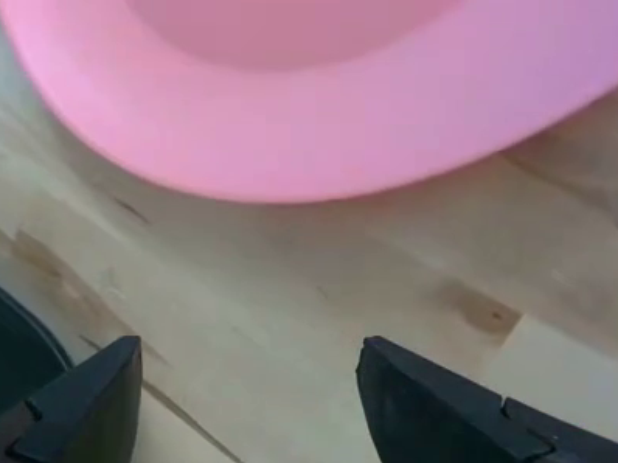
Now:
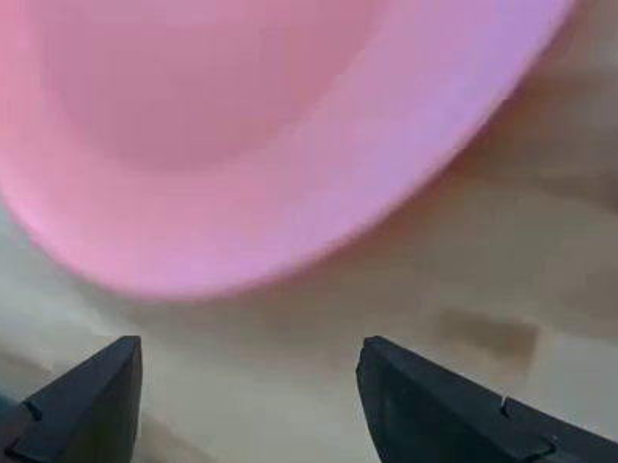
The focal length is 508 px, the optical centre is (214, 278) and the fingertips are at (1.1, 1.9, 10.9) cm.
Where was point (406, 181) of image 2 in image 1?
[458, 154]
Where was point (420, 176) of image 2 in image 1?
[473, 153]
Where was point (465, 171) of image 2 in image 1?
[511, 159]
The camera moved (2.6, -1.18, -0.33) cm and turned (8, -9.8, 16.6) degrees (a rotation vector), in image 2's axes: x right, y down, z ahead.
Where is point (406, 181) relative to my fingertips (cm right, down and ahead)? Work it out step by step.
Match in image 1: (458, 154)
Lens distortion: small
Corrected for the turn = (458, 154) rotated by (-8, 9.8, -16.6) degrees = (523, 137)
Shift in x = 523 - 406 = 117 px
Pixels from centre = 523 - 214 = 309 px
Depth = (focal length × move right - pixels from centre × move ahead) / shift = (508 × 2.6 - 309 × (-0.33)) / 117 = (1320.8 - (-101.97)) / 117 = 1422.77 / 117 = 12.2 cm
Right of the camera = (x - centre x) × depth / focal length = (406 - 214) × 12.2 / 508 = 4.6 cm
Down from the camera = (y - centre y) × depth / focal length = (181 - 278) × 12.2 / 508 = -2.3 cm
Offset = (right, down, depth) - fingertips = (4.6, -2.3, 12.2) - (1.1, 1.9, 10.9) = (3.5, -4.2, 1.3) cm
Would the fingertips close on that exact spot? no
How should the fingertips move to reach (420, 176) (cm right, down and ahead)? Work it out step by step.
Match in image 1: (473, 153)
Lens distortion: small
Corrected for the turn = (473, 153) rotated by (-8, 9.8, -16.6) degrees = (539, 131)
Shift in x = 539 - 420 = 119 px
Pixels from centre = 539 - 214 = 325 px
Depth = (focal length × move right - pixels from centre × move ahead) / shift = (508 × 2.6 - 325 × (-0.33)) / 119 = (1320.8 - (-107.25)) / 119 = 1428.05 / 119 = 12.0 cm
Right of the camera = (x - centre x) × depth / focal length = (420 - 214) × 12.0 / 508 = 4.9 cm
Down from the camera = (y - centre y) × depth / focal length = (176 - 278) × 12.0 / 508 = -2.4 cm
Offset = (right, down, depth) - fingertips = (4.9, -2.4, 12.0) - (1.1, 1.9, 10.9) = (3.8, -4.3, 1.1) cm
Would the fingertips close on that exact spot? no
